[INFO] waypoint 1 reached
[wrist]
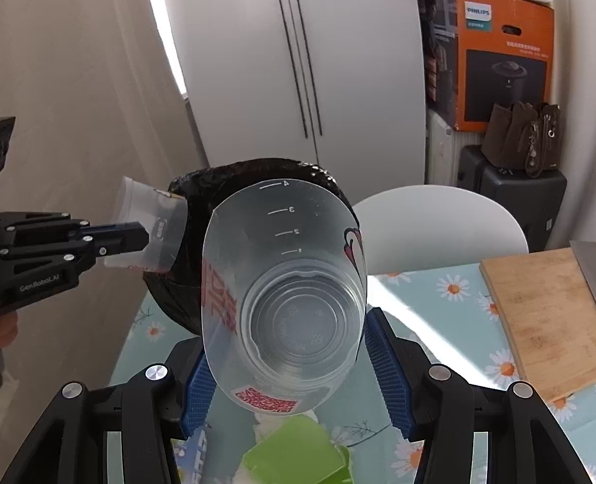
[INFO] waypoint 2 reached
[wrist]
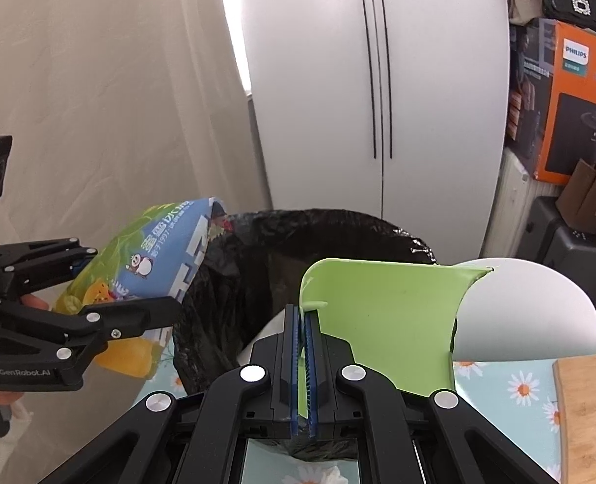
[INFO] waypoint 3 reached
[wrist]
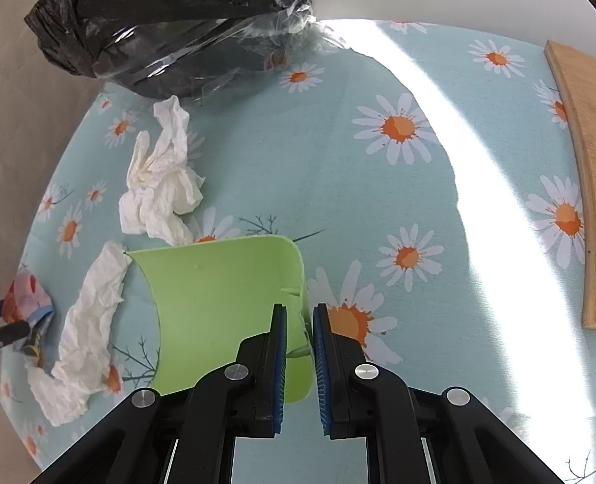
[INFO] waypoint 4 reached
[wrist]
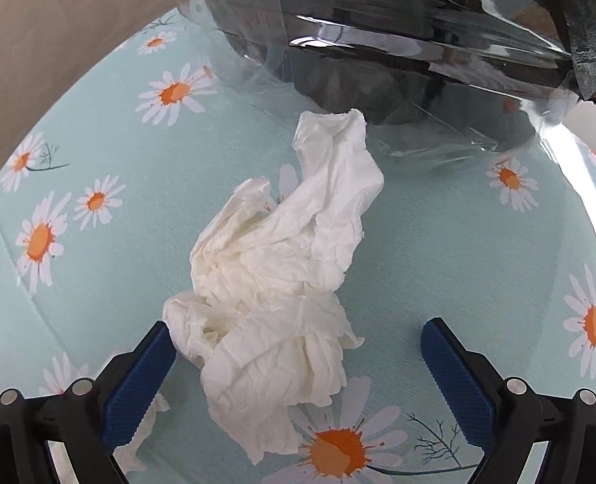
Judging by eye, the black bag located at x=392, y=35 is six centimetres from the camera.
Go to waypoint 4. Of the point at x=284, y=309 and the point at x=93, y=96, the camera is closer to the point at x=284, y=309.
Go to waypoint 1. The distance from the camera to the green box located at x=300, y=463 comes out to twenty-five centimetres.
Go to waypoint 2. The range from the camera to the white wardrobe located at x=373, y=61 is ninety centimetres.
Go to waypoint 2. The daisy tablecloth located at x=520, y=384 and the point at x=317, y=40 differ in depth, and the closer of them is the daisy tablecloth located at x=520, y=384.
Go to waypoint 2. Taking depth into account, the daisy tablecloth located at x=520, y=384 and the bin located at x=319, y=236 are thirty-four centimetres apart.
